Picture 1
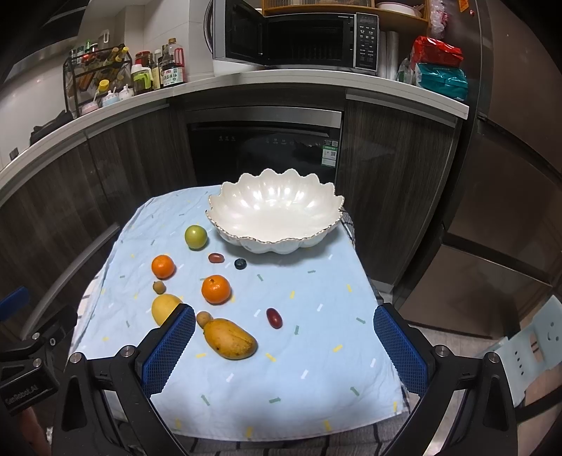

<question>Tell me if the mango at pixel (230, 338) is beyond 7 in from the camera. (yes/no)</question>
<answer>Yes</answer>
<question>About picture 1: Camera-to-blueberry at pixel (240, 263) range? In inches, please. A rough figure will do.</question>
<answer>Around 15 in</answer>
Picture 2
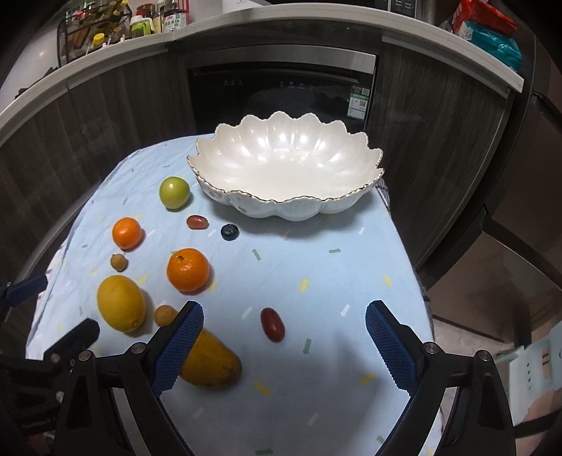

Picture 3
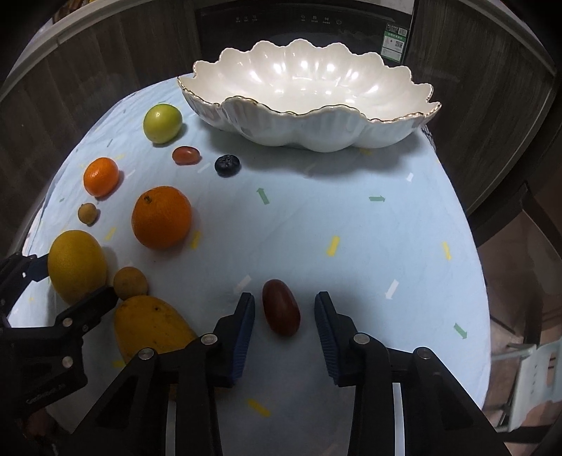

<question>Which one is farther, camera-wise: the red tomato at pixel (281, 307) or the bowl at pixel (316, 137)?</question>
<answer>The bowl</answer>
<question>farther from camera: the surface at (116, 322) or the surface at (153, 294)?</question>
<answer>The surface at (153, 294)</answer>
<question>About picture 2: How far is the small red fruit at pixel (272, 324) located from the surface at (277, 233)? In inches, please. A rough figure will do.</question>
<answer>Around 5 in</answer>
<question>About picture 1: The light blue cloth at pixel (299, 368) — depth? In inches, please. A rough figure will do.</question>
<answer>Around 10 in</answer>
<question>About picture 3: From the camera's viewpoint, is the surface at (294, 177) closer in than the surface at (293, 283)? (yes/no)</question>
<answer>No</answer>
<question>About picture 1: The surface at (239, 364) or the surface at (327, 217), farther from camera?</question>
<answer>The surface at (327, 217)</answer>
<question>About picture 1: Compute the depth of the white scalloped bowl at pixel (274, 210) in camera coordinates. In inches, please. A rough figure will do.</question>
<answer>Around 20 in</answer>
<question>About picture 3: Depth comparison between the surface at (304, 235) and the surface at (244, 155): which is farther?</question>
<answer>The surface at (244, 155)</answer>
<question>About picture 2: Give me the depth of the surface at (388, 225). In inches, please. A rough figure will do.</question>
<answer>Around 11 in</answer>
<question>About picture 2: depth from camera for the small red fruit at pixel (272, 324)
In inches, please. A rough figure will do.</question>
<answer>Around 7 in</answer>
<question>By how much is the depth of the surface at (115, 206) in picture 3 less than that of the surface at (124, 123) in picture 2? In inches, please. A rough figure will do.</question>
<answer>11 in</answer>
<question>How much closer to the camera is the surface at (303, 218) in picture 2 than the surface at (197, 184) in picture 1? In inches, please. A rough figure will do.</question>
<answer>26 in</answer>
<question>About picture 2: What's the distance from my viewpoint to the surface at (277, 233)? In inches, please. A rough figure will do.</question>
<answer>Around 11 in</answer>
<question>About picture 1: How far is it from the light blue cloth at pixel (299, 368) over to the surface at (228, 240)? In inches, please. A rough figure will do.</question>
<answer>Around 10 in</answer>
